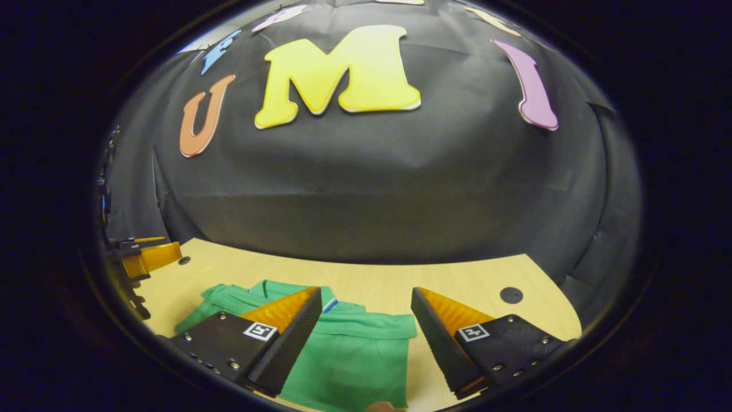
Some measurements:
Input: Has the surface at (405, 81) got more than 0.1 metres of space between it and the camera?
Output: Yep
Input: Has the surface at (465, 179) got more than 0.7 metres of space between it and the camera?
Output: Nope
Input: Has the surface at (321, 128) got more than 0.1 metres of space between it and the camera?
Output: Yep
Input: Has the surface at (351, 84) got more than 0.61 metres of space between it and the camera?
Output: Nope
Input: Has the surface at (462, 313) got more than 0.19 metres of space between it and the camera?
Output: Nope
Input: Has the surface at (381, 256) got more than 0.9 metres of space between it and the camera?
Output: Nope
